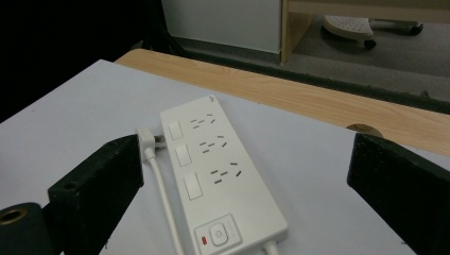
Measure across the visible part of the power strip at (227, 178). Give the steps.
Actual span ≈ 8.4 cm
Opposite edges: (179, 195), (256, 169)
Span in pixels = √((256 − 179)² + (195 − 169)²) = 81 px
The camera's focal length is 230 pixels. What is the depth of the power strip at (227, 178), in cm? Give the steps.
Depth = focal length × actual span / span in pixels = 230 × 8.4 / 81 = 23.9 cm
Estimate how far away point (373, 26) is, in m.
1.69
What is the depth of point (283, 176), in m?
0.26
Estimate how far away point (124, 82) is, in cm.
44.9
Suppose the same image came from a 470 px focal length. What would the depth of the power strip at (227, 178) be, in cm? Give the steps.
Depth = focal length × actual span / span in pixels = 470 × 8.4 / 81 = 48.7 cm
